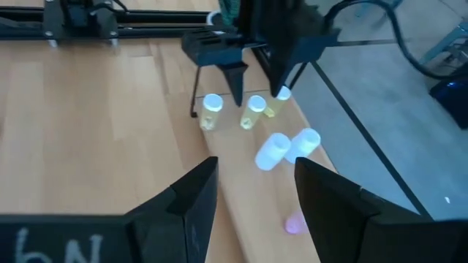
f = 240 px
For the white ribbed cap @ (212, 99) to get to the white bottle @ (306, 141), it must be dragged across the image to the right.
Horizontally in the image, the pink bottle @ (296, 225) is, relative to the white ribbed cap @ (212, 99), to the right.
Along the image's vertical axis, the pink bottle @ (296, 225) is displaced from the white bottle @ (306, 141) in this direction: down.
Considering only the image's vertical axis, the way the white bottle @ (306, 141) lies from the white ribbed cap @ (212, 99) is down.
